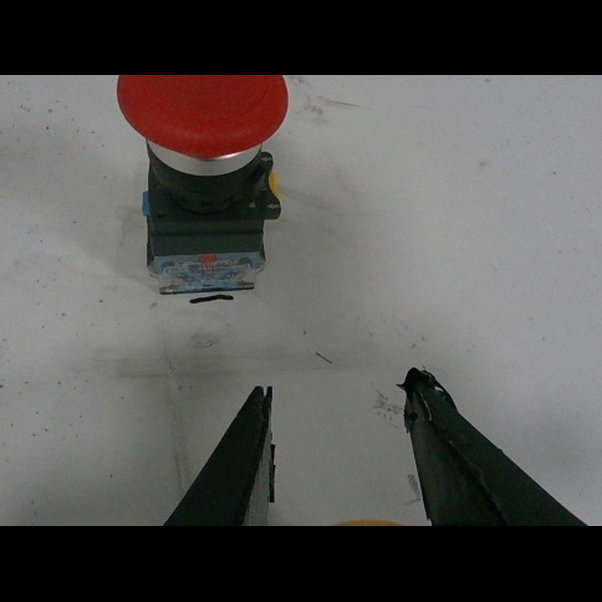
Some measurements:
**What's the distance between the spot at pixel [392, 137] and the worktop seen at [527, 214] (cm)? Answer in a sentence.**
That's roughly 6.6 centimetres.

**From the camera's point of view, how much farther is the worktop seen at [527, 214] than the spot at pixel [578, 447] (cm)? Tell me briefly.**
About 4.4 centimetres.

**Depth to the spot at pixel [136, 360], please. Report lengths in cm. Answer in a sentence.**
It's 15.3 centimetres away.

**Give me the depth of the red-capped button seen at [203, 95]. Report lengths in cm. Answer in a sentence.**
Its depth is about 10.8 centimetres.

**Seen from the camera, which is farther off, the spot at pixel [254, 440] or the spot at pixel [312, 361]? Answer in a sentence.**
The farther one is the spot at pixel [312, 361].

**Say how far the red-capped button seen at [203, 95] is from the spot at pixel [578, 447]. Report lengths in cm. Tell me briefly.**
About 15.9 centimetres, straight-line.

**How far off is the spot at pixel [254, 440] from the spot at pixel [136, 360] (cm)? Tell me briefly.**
Around 8.3 centimetres.

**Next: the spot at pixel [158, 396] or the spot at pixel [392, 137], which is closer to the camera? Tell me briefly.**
Should be the spot at pixel [158, 396].

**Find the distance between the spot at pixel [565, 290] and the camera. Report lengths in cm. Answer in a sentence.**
Its depth is about 19.6 centimetres.

